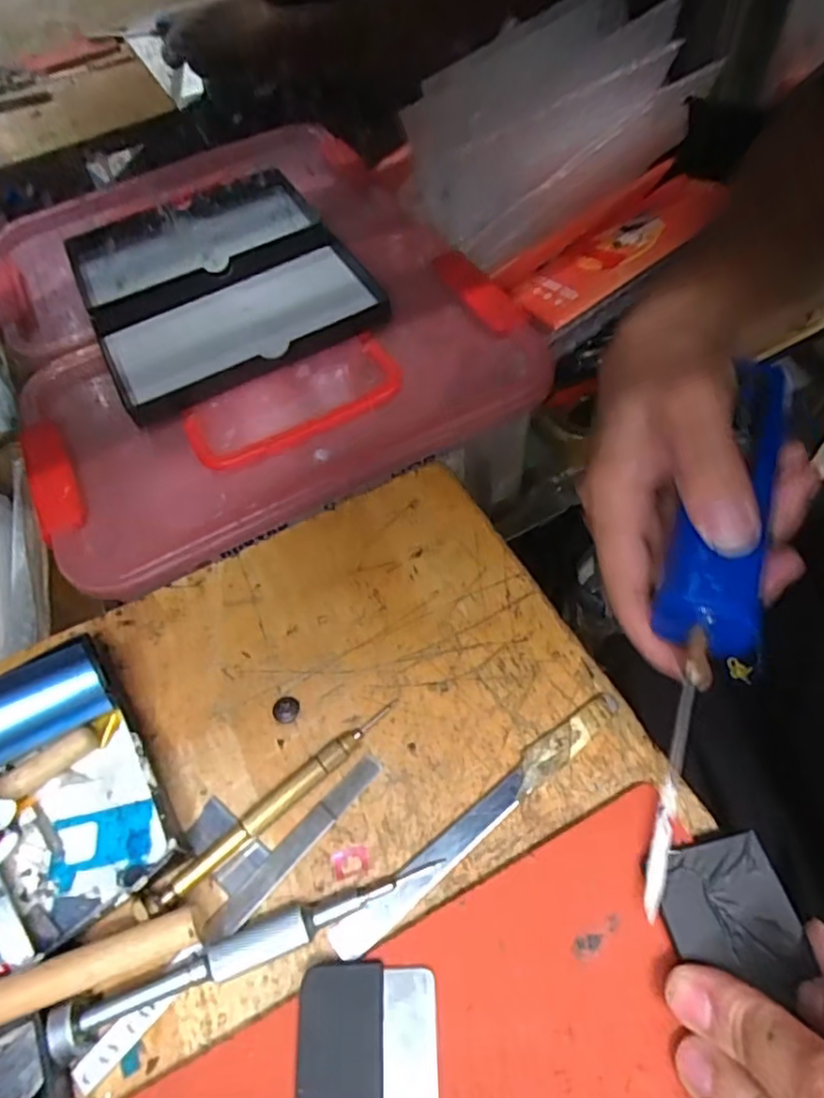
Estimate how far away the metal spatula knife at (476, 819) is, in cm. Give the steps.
Edges: (334, 954), (615, 701)
Physical size parallel to the image plane ~ 13.5 cm
Apparent size = sqrt((615 - 334)**2 + (954 - 701)**2) = 378 px
Focal length ~ 620 px
Distance from the camera = focal length * physical size / apparent size = 620 * 13.5 / 378 = 22.1 cm
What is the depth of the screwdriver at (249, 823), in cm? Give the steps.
Edges: (144, 909), (391, 708)
Physical size parallel to the image plane ~ 11.7 cm
Apparent size = sqrt((391 - 144)**2 + (909 - 708)**2) = 318 px
Distance from the camera = focal length * physical size / apparent size = 620 * 11.7 / 318 = 22.8 cm
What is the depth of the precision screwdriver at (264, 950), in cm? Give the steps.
Edges: (50, 1053), (436, 861)
Physical size parallel to the image plane ~ 14.0 cm
Apparent size = sqrt((436 - 50)**2 + (1053 - 861)**2) = 431 px
Distance from the camera = focal length * physical size / apparent size = 620 * 14.0 / 431 = 20.1 cm
